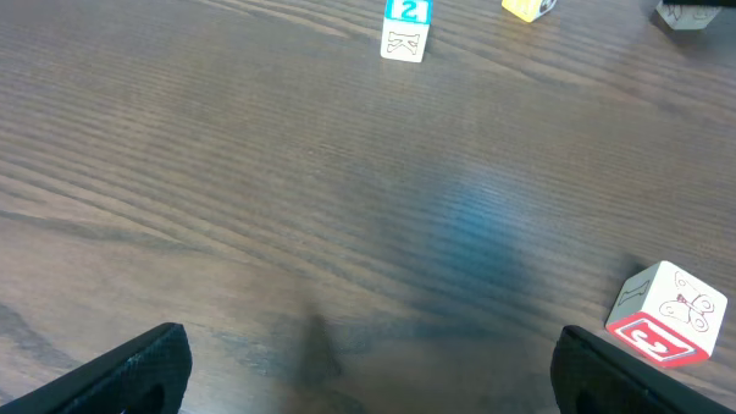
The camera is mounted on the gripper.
what's the real distance point (295, 20) to point (215, 254)
19 centimetres
Give the 3D distance separating point (656, 388) and point (70, 141).
28 centimetres
What's the depth to point (496, 114)?
26 centimetres
Judging from the image, how far is point (496, 114) from point (601, 393)?
21 centimetres
What's the distance from my viewpoint to point (601, 393)?
8 centimetres
Guess how far point (619, 62) is from the lens.
29 centimetres
Which is the far one, point (295, 20) or point (70, 141)?
Point (295, 20)
what is distance of point (215, 254) to the camera
20 centimetres
